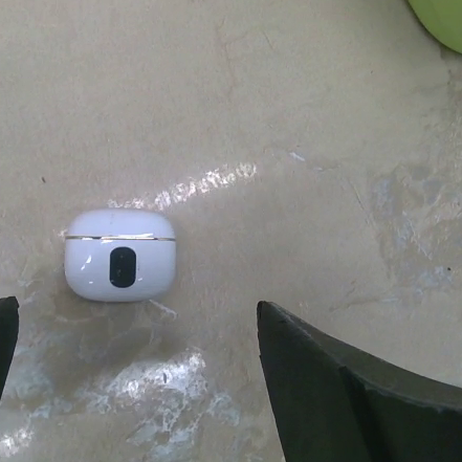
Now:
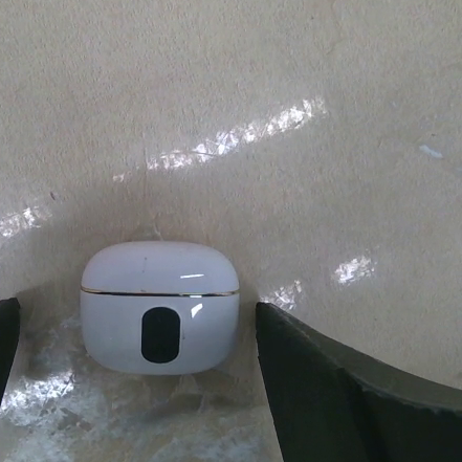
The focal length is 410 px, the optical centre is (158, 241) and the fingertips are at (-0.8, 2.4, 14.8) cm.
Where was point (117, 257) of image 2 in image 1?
[92, 216]
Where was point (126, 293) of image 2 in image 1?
[98, 237]
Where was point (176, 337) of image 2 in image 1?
[133, 269]
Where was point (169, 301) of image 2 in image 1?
[128, 242]
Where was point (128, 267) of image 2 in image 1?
[100, 221]
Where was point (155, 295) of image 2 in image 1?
[119, 239]
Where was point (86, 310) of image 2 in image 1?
[69, 252]
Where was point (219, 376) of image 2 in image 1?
[164, 312]
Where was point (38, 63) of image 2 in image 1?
[36, 90]
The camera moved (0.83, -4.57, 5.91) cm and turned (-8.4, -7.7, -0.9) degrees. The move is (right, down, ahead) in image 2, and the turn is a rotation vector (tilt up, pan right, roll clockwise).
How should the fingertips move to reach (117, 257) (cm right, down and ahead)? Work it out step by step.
Match in image 1: (92, 216)
Lens distortion: small
Without the rotation = (92, 216) rotated by (8.4, 7.7, 0.9) degrees = (148, 155)
Parallax in y = 155 - 257 = -102 px
Pixels from centre = 155 - 241 = -86 px
Depth = (focal length · move down - pixels from centre · move ahead) / parallax = (410 · (-4.57) - (-86) · 5.91) / (-102) = (-1873.7 - (-508.26)) / (-102) = -1365.44 / (-102) = 13.4 cm
Right of the camera = (x - centre x) · depth / focal length = (117 - 158) · 13.4 / 410 = -1.3 cm
Down from the camera = (y - centre y) · depth / focal length = (257 - 241) · 13.4 / 410 = 0.5 cm
Offset = (right, down, depth) - fingertips = (-1.3, 0.5, 13.4) - (-0.8, 2.4, 14.8) = (-0.5, -1.9, -1.4) cm
If I closed now, would that point be between the fingertips? no
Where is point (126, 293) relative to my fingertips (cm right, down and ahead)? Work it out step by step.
Match in image 1: (98, 237)
Lens distortion: small
Without the rotation = (98, 237) rotated by (8.4, 7.7, 0.9) degrees = (154, 176)
Parallax in y = 176 - 293 = -117 px
Pixels from centre = 176 - 241 = -65 px
Depth = (focal length · move down - pixels from centre · move ahead) / parallax = (410 · (-4.57) - (-65) · 5.91) / (-117) = (-1873.7 - (-384.15)) / (-117) = -1489.55 / (-117) = 12.7 cm
Right of the camera = (x - centre x) · depth / focal length = (126 - 158) · 12.7 / 410 = -1.0 cm
Down from the camera = (y - centre y) · depth / focal length = (293 - 241) · 12.7 / 410 = 1.6 cm
Offset = (right, down, depth) - fingertips = (-1.0, 1.6, 12.7) - (-0.8, 2.4, 14.8) = (-0.2, -0.8, -2.1) cm
If I closed now, would that point be between the fingertips? no
